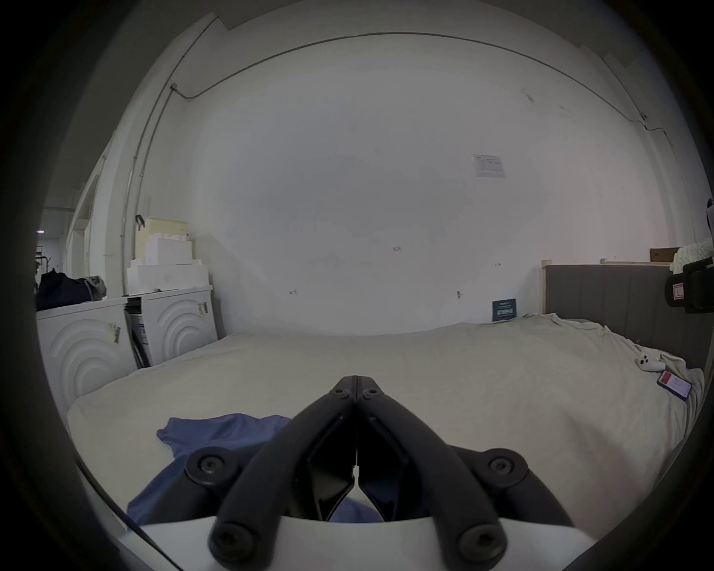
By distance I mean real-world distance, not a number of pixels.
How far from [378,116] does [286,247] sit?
42.15 inches

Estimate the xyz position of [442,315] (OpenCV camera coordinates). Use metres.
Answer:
(0.494, 0.171, 1.153)

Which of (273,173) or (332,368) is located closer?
(332,368)

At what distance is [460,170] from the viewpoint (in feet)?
3.524

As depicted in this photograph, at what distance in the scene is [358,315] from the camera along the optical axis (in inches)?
48.00

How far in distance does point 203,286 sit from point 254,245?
0.452m

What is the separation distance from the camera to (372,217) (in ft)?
3.835

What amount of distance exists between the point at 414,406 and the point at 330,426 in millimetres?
489

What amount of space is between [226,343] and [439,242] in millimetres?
1340

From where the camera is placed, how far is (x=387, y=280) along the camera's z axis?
1.184 meters

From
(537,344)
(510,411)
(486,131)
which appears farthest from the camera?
(486,131)

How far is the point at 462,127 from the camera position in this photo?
103.6cm

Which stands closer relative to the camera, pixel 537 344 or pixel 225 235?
pixel 537 344

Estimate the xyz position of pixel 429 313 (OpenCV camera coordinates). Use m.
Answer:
(0.415, 0.157, 1.163)

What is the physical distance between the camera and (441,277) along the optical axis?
114.3cm

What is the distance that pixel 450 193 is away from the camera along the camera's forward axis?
109.8 cm

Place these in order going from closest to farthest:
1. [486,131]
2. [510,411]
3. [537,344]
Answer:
1. [510,411]
2. [537,344]
3. [486,131]

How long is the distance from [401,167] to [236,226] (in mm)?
1169

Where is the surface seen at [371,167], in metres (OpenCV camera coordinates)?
(0.085, -0.713, 1.144)

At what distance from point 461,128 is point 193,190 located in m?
2.153

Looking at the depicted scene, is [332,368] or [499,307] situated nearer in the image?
[332,368]

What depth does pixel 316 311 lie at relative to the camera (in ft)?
4.113

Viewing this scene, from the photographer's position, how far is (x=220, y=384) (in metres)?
0.573
